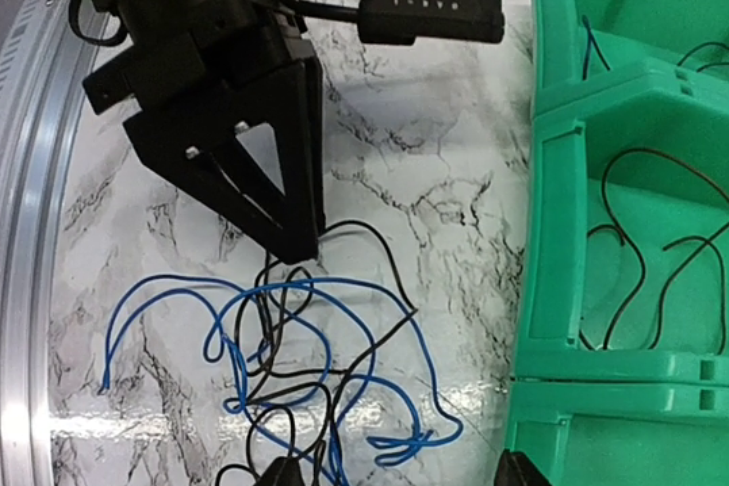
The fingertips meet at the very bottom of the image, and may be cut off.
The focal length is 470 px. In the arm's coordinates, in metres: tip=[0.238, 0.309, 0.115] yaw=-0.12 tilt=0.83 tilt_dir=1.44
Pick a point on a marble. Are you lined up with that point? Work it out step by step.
Marble: pixel (426, 127)
Spot straight below the gripper: (396, 448)
Error right in the picture ≈ 0.017 m
Error up in the picture ≈ 0.162 m
Picture right, in the arm's axes = (cos(yaw), sin(yaw)) = (cos(-0.12), sin(-0.12)) = (0.993, -0.120)
Picture up, in the arm's axes = (-sin(yaw), cos(yaw)) = (0.120, 0.993)
Move = error right · picture right + error up · picture up = 0.017 · (0.993, -0.120) + 0.162 · (0.120, 0.993) = (0.036, 0.159) m
Goal = tip + move = (0.238, 0.309) + (0.036, 0.159) = (0.274, 0.468) m
Distance to move = √(0.036² + 0.159²) = 0.163 m
Lined up (within 0.02 m)? 0.163 ≥ 0.02, so no
